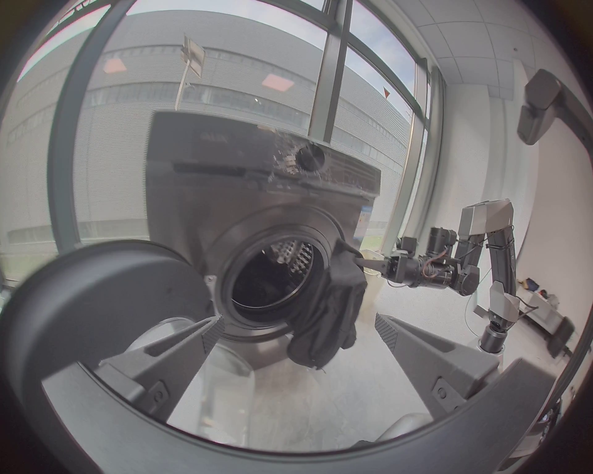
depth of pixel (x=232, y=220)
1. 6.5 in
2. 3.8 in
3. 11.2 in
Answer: 3
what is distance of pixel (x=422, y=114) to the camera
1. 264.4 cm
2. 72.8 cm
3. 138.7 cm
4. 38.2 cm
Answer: 3
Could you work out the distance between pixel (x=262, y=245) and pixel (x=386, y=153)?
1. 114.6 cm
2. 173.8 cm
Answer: 2
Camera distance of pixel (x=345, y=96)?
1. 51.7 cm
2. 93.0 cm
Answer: 2
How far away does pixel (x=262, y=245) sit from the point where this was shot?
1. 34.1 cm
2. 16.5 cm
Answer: 1
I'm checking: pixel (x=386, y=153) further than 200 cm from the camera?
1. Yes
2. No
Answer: 2
